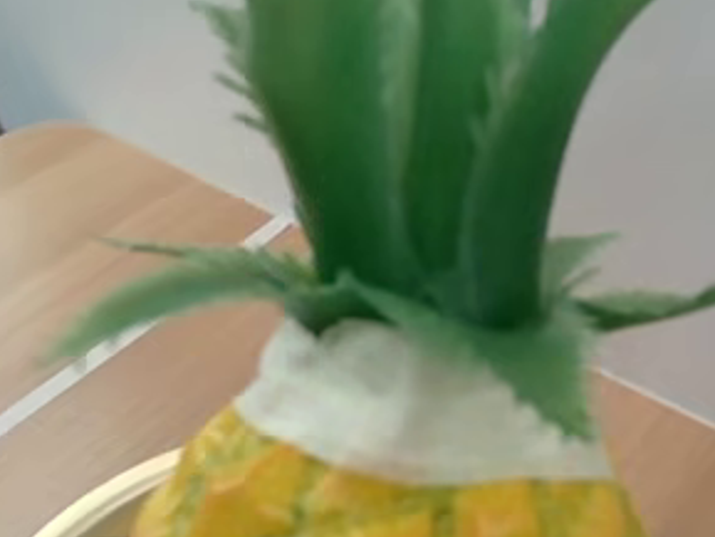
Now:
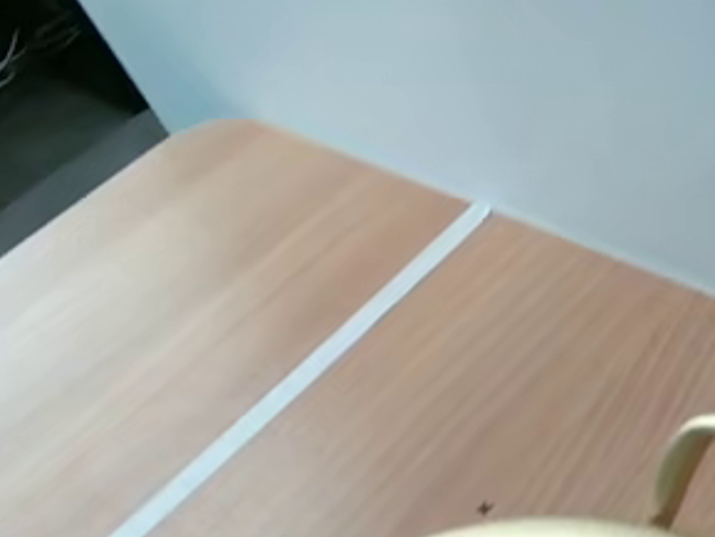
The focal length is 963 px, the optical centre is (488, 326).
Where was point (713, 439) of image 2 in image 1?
hidden
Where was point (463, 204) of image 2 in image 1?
[269, 215]
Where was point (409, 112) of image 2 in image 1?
[231, 136]
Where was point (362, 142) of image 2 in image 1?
[188, 156]
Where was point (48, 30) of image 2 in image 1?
out of view
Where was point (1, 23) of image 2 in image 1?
out of view
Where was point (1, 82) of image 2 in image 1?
out of view
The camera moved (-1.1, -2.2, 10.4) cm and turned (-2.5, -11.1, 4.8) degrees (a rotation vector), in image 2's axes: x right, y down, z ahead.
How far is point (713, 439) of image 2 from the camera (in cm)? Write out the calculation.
Match in image 1: hidden, so can't triangulate
Depth by eye ~ 30.5 cm
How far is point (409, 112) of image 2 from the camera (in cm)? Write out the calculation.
Match in image 1: (231, 136)
Lens distortion: small
With the camera's turn undone = (231, 136) rotated by (2.5, 11.1, -4.8) degrees = (406, 113)
Disparity in x = 406 - 409 = -3 px, too small to triangulate
Depth by eye ~ 40.8 cm
